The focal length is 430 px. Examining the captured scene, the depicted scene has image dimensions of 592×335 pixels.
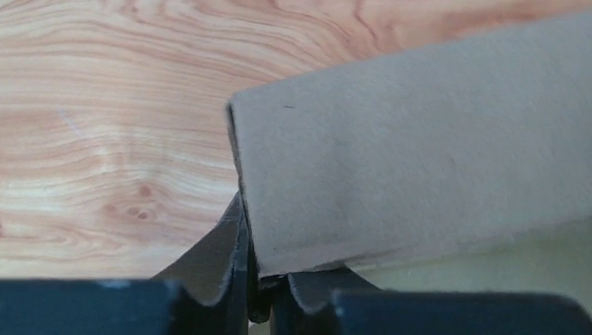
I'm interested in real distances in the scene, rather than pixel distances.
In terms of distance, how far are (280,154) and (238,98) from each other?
0.063ft

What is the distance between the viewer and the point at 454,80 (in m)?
0.096

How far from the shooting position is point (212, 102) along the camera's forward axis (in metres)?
0.199

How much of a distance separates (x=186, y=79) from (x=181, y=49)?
0.051ft

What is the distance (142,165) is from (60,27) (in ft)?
0.288

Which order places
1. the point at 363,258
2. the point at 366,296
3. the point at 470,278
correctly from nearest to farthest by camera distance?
the point at 366,296, the point at 363,258, the point at 470,278

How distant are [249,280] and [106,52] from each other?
166 mm

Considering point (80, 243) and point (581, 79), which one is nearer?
point (581, 79)

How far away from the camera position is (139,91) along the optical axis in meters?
0.202

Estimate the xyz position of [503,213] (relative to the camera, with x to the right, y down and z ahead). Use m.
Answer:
(0.040, 0.009, 0.085)

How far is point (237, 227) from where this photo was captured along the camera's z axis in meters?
0.107

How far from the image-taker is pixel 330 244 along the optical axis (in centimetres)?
8.7

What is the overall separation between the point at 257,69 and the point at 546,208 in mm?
142

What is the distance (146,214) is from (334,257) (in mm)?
134

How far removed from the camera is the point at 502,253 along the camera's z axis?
184mm

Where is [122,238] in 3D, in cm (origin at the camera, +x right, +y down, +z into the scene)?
(-8.1, 3.3, 19.5)

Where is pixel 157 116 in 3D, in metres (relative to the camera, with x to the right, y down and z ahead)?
(-0.067, -0.025, 0.200)

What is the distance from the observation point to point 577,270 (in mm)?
180

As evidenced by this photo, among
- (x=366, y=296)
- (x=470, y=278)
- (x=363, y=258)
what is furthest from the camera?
(x=470, y=278)

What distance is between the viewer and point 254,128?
9.9cm

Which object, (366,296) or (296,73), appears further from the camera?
(296,73)

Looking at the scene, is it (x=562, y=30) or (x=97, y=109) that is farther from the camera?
(x=97, y=109)

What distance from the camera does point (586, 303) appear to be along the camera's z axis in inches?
7.00
